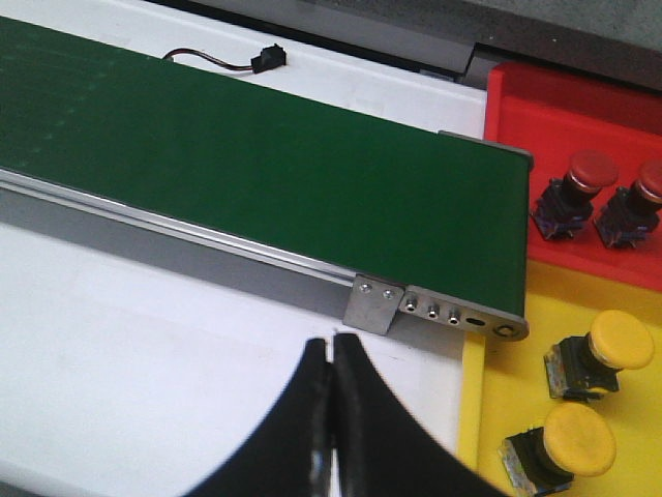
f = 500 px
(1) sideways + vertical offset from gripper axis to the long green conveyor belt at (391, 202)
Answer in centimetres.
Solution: You'd move 4.5cm to the right and 3.4cm down.
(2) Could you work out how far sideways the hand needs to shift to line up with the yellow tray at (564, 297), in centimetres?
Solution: Maybe 18.9cm to the right.
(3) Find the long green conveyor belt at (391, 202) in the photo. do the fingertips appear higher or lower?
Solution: In the photo, the fingertips appear lower than the long green conveyor belt at (391, 202).
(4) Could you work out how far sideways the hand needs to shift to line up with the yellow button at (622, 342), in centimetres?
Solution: Maybe 17.8cm to the right.
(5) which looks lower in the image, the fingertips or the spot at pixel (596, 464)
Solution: The spot at pixel (596, 464) is lower in the image.
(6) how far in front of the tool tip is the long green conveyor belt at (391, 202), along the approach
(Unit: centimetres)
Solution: About 25.5cm, forward only.
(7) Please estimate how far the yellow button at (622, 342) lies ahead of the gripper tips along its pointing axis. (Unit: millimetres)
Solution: 169mm from the fingertips.
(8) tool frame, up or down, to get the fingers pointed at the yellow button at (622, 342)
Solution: The gripper should go down.
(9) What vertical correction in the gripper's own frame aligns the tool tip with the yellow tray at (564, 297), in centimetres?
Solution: Move 11.9cm down.
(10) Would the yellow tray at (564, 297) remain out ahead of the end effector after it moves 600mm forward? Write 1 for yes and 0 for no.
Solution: 0
